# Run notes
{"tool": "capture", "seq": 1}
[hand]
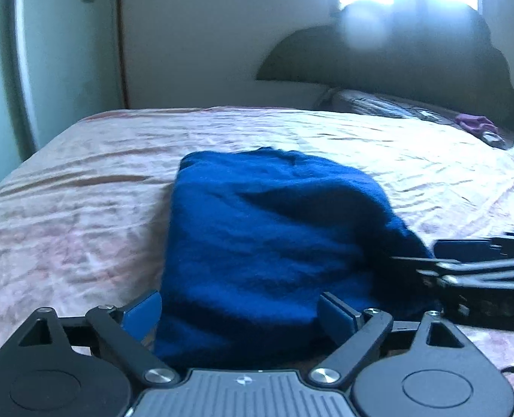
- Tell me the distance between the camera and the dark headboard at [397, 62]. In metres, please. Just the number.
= 1.306
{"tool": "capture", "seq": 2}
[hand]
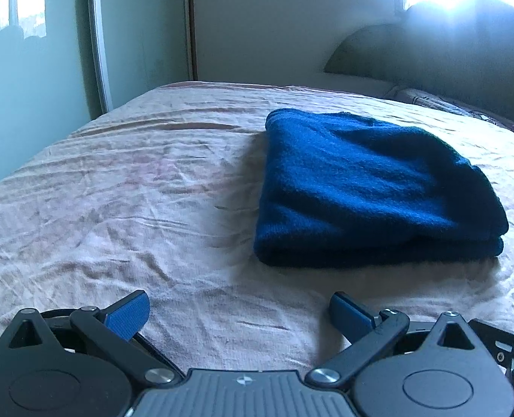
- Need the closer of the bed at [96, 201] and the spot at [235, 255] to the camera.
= spot at [235, 255]
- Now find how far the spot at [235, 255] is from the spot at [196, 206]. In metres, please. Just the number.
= 0.067
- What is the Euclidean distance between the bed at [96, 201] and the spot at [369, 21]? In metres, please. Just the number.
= 1.564
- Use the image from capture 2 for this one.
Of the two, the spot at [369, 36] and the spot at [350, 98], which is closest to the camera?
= spot at [350, 98]
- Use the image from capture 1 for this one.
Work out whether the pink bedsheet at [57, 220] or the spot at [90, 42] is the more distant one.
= spot at [90, 42]
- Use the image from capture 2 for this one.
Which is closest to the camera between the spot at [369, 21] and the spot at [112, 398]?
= spot at [112, 398]
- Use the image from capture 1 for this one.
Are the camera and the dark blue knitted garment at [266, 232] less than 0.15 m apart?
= no
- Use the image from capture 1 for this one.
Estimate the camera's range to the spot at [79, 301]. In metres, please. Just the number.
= 0.178
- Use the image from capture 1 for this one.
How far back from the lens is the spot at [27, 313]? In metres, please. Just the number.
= 0.158
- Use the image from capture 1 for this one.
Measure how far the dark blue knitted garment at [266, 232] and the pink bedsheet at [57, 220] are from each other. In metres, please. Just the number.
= 0.240
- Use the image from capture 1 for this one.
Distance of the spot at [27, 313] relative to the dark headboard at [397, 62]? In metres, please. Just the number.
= 1.781
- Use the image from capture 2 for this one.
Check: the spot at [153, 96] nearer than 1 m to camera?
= yes
